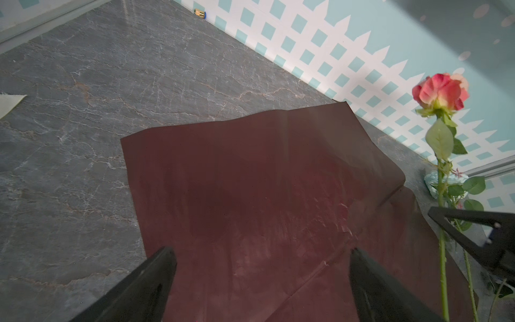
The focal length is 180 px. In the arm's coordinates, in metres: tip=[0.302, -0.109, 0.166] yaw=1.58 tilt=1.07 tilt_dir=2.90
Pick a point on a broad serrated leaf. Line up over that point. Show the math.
Broad serrated leaf: at (438, 138)
Going straight down, the gripper lands at: (205, 267)
Offset right in the image: about 0.319 m
Offset up in the image: about 0.165 m
Image right, in the arm's axes = (cos(yaw), sin(yaw)) = (cos(1.58), sin(1.58)) = (-0.009, 1.000)
Image up, in the arm's axes = (-sin(yaw), cos(yaw)) = (-1.000, -0.009)
Move = offset right * image right + offset up * image up = 0.319 * (-0.009, 1.000) + 0.165 * (-1.000, -0.009) = (-0.168, 0.318) m
Target = tip + move = (0.302, -0.109) + (-0.168, 0.318) = (0.134, 0.209) m
Distance to move = sqrt((-0.168)^2 + 0.318^2) = 0.360 m
Lined up before the move (within 0.02 m)? 0.360 >= 0.02, so no
